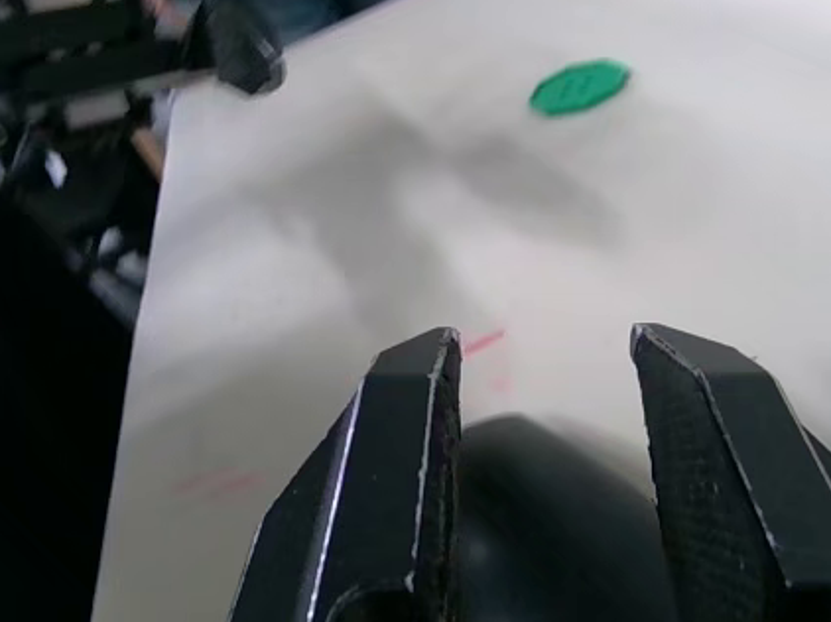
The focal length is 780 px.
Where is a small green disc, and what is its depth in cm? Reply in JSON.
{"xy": [577, 87], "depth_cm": 36.9}
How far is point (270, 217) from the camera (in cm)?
38.4
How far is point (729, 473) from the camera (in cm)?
6.6
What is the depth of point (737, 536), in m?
0.065
